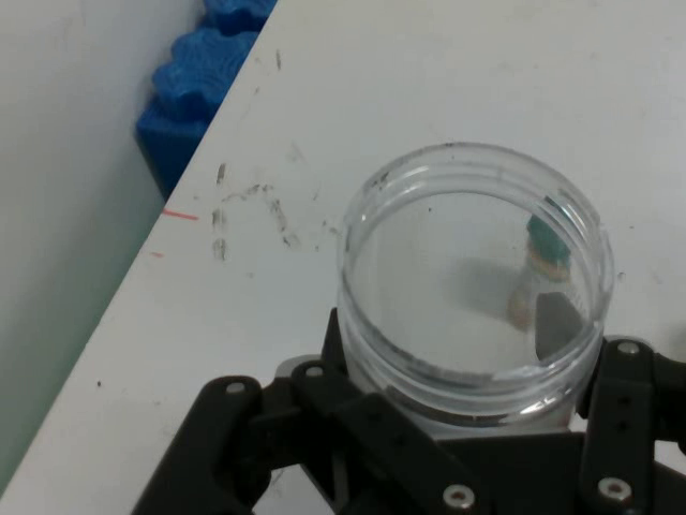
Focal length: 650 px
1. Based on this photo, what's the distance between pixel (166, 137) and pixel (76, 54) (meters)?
Around 0.128 m.
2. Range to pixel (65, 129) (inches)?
Roughly 23.8 in.
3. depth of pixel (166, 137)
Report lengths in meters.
Looks like 0.703 m.
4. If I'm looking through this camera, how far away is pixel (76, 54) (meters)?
Its depth is about 0.602 m.
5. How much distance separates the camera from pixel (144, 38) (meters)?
Roughly 0.692 m from the viewpoint.
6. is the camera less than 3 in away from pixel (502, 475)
no
